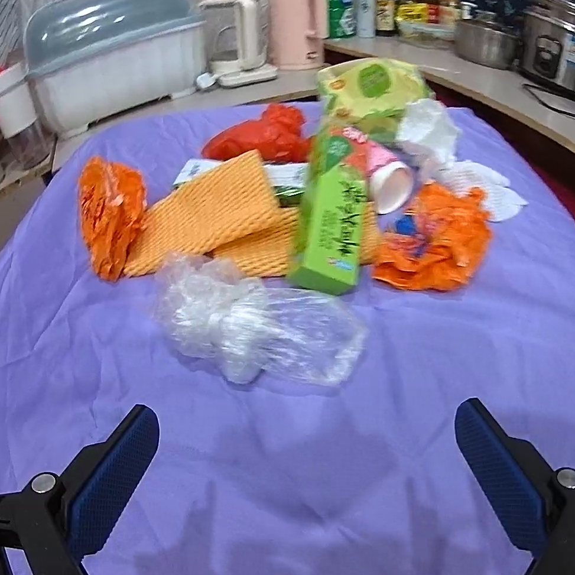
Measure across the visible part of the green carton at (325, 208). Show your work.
Physical size ≈ 4.7 cm
Edge pixels: (300, 204), (362, 215)
Size in the image = sqrt((362 - 300)^2 + (215 - 204)^2) = 63 px
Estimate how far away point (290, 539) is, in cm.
15.8
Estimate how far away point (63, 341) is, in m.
0.24
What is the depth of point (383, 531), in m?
0.16
